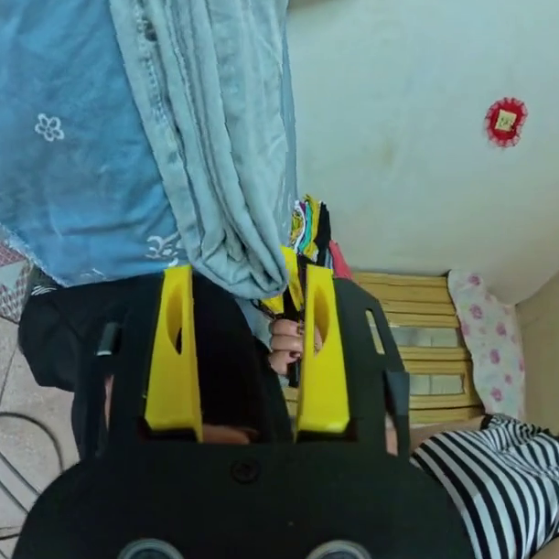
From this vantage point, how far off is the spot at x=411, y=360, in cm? 204.7 cm
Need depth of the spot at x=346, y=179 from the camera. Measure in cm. 156.5 cm
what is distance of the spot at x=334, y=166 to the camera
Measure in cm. 148.5 cm
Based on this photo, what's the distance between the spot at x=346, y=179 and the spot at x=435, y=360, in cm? 172.1 cm
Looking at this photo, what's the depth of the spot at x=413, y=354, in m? 2.074 m
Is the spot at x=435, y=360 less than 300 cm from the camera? yes
